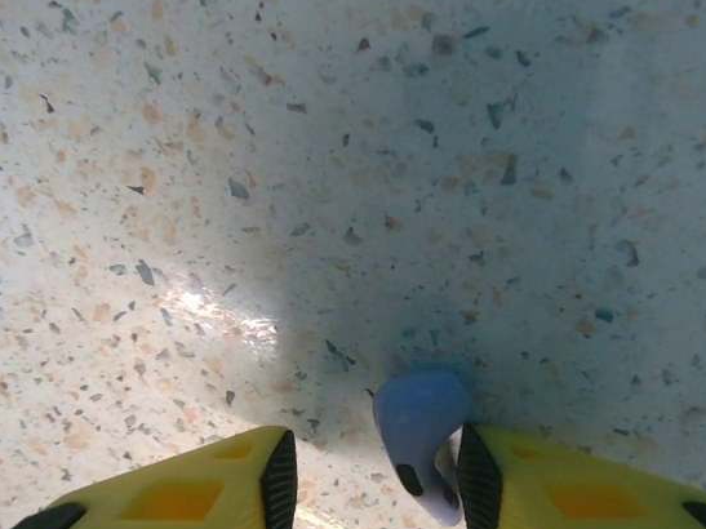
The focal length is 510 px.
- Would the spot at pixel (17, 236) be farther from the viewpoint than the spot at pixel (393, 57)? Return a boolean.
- True
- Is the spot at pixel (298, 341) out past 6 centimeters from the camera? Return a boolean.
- True
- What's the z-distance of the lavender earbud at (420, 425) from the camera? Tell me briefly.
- Looks like 8.3 centimeters.
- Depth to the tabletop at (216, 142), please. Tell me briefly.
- 8.6 centimeters from the camera.
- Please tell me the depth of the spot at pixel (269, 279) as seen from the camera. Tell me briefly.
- Somewhere near 9.1 centimeters.
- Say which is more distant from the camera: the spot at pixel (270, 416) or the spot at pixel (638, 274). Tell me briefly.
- That would be the spot at pixel (270, 416).
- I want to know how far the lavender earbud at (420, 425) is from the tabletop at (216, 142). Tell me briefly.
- ~5.8 centimeters
